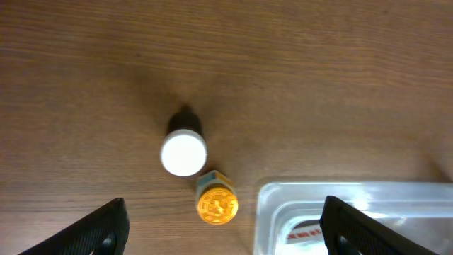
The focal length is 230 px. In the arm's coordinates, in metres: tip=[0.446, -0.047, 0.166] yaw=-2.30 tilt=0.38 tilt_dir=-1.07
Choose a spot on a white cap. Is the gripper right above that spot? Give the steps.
White cap: pixel (182, 151)
Going straight down, the gripper lands at: (206, 142)
Gap right in the picture ≈ -0.021 m
Gap up in the picture ≈ 0.011 m, after correcting for the viewing angle (in raw pixels, the point is below the landing spot)
Picture right, in the arm's axes = (cos(yaw), sin(yaw)) = (cos(-2.30), sin(-2.30)) = (-0.666, -0.746)
Picture up, in the arm's axes = (-sin(yaw), cos(yaw)) = (0.746, -0.666)
Move = gap right · picture right + gap up · picture up = -0.021 · (-0.666, -0.746) + 0.011 · (0.746, -0.666) = (0.022, 0.008) m
Target = tip + move = (0.446, -0.047) + (0.022, 0.008) = (0.468, -0.039) m
Distance to move = √(0.022² + 0.008²) = 0.023 m
Lined up (within 0.02 m)? 0.023 ≥ 0.02, so no
